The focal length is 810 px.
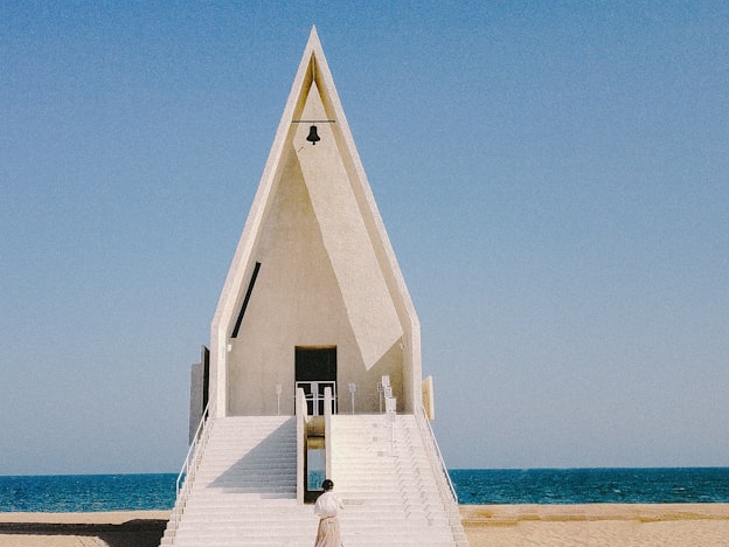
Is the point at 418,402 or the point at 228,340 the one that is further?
the point at 228,340

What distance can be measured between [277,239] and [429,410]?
5.51 m

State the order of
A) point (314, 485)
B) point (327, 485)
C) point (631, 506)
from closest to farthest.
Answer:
1. point (327, 485)
2. point (631, 506)
3. point (314, 485)

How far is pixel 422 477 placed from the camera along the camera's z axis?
44.0ft

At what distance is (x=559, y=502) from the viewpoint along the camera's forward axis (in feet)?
152

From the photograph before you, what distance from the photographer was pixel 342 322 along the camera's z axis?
19072 millimetres

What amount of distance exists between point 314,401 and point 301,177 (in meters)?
5.30

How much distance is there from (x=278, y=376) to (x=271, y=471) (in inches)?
209

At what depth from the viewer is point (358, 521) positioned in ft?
39.6

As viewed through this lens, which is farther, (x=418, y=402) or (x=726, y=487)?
(x=726, y=487)

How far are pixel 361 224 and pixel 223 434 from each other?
6623 mm

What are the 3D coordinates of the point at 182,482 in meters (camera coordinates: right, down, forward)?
(-3.02, 3.46, 13.33)

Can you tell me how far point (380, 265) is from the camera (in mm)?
18246

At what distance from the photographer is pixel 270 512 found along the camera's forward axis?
40.4 ft

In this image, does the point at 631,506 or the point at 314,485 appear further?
the point at 314,485

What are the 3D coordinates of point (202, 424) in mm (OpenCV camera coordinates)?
(-3244, 3025, 16076)

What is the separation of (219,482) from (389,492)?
284 cm

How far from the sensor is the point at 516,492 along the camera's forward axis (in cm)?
5973

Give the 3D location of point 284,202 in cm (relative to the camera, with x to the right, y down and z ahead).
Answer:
(-194, -170, 1939)

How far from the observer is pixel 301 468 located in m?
13.3

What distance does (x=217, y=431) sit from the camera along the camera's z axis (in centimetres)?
1483

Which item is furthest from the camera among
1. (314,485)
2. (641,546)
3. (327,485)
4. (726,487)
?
(726,487)

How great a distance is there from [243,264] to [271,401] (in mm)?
4365
